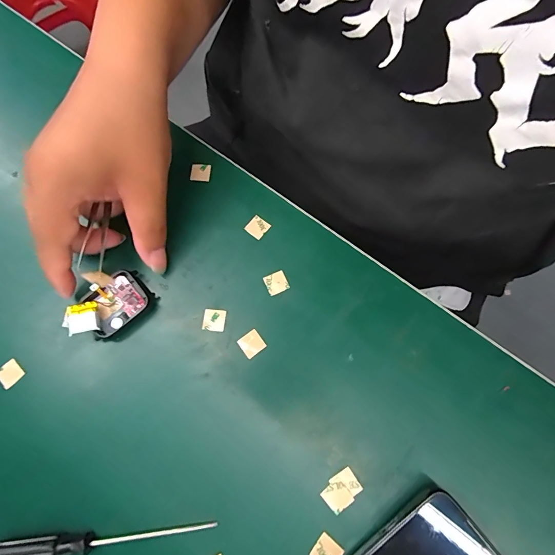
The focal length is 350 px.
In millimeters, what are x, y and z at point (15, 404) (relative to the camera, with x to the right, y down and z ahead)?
(-178, 86, 239)

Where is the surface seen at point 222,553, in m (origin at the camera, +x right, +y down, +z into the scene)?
(-0.033, 0.164, 0.210)

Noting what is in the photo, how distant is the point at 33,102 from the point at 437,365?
1.385 ft

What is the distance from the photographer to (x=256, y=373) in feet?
0.792

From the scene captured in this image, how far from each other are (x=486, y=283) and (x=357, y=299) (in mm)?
208

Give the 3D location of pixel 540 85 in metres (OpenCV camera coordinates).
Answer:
(0.114, -0.083, 0.153)

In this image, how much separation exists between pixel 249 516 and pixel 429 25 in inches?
11.16

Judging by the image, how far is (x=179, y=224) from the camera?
0.910 ft

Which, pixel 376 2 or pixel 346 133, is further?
pixel 346 133

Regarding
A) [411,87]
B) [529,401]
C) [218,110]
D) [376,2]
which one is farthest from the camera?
[218,110]

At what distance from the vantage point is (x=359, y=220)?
0.917ft

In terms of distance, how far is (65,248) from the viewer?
0.226 meters

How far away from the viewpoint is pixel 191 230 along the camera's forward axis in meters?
0.276

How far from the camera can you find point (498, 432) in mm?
226

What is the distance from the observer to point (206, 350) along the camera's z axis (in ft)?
0.808

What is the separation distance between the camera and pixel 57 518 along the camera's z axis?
21.4cm

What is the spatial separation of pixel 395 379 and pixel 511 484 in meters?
0.091

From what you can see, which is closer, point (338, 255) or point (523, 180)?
point (523, 180)

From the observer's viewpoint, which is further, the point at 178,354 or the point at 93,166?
the point at 178,354

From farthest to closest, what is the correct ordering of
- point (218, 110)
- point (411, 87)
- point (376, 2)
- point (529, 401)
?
point (218, 110) > point (529, 401) > point (411, 87) > point (376, 2)

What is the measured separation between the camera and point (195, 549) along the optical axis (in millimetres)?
211

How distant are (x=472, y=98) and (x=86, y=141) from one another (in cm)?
21.0

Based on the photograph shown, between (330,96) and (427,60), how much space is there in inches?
2.48
